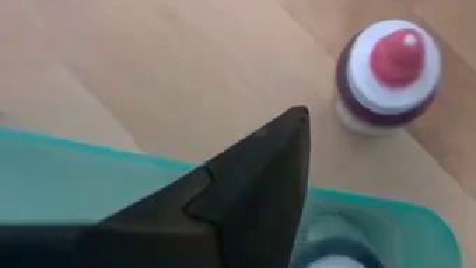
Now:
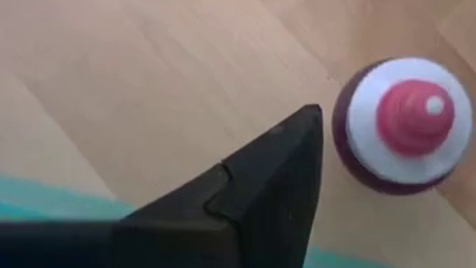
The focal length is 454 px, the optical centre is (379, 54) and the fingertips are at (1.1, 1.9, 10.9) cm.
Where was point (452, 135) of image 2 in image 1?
[429, 76]
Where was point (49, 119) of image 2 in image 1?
[90, 97]
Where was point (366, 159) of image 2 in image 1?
[364, 94]
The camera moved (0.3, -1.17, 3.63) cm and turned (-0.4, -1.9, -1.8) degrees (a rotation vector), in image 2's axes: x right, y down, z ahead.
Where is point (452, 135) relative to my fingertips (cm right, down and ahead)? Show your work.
Match in image 1: (429, 76)
Lens distortion: small
Without the rotation = (429, 76) rotated by (0.4, 1.9, 1.8) degrees = (444, 75)
Parallax in y = 75 - 135 = -60 px
Pixels from centre = 75 - 54 = 21 px
Depth = (focal length * move down - pixels from centre * move ahead) / parallax = (454 * (-1.17) - 21 * 3.63) / (-60) = (-531.18 - 76.23) / (-60) = -607.41 / (-60) = 10.1 cm
Right of the camera = (x - centre x) * depth / focal length = (452 - 379) * 10.1 / 454 = 1.6 cm
Down from the camera = (y - centre y) * depth / focal length = (135 - 54) * 10.1 / 454 = 1.8 cm
From the fingertips = (right, down, depth) - fingertips = (1.6, 1.8, 10.1) - (1.1, 1.9, 10.9) = (0.5, -0.1, -0.8) cm
Is that point where the fingertips would close? yes
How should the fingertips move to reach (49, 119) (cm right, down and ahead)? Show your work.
Match in image 1: (90, 97)
Lens distortion: small
Without the rotation = (90, 97) rotated by (0.4, 1.9, 1.8) degrees = (110, 84)
Parallax in x = 110 - 49 = 61 px
Pixels from centre = 110 - 379 = -269 px
Depth = (focal length * move right - pixels from centre * move ahead) / parallax = (454 * 0.3 - (-269) * 3.63) / 61 = (136.2 - (-976.47)) / 61 = 1112.67 / 61 = 18.2 cm
Right of the camera ≈ -13.4 cm
Down from the camera ≈ 2.6 cm
From the fingertips = (right, down, depth) - fingertips = (-13.4, 2.6, 18.2) - (1.1, 1.9, 10.9) = (-14.5, 0.7, 7.3) cm
Is that point where the fingertips would close? no
